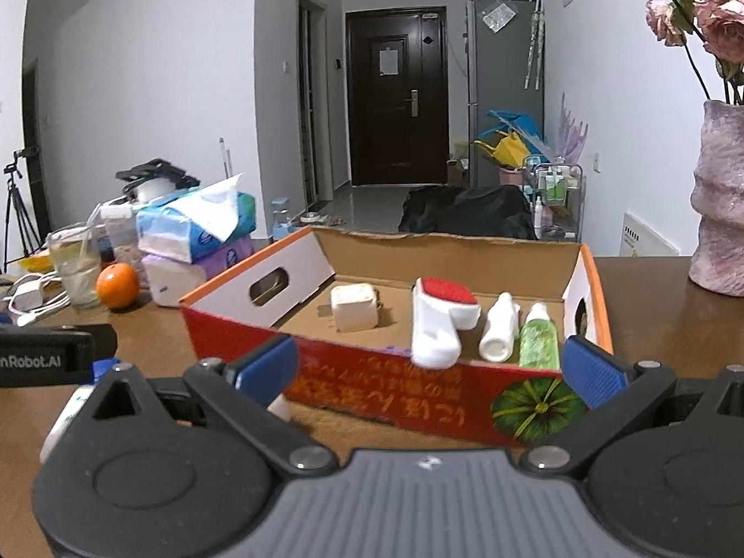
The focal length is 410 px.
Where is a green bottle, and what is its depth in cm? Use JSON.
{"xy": [538, 337], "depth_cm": 31.3}
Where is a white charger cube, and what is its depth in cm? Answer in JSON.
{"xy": [352, 307], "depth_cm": 37.4}
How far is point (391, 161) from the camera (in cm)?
461.4
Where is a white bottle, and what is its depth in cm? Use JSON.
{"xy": [500, 329], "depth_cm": 33.3}
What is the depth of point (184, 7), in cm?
214.9
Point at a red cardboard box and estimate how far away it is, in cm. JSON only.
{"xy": [343, 381], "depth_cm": 25.3}
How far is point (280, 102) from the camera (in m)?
2.812
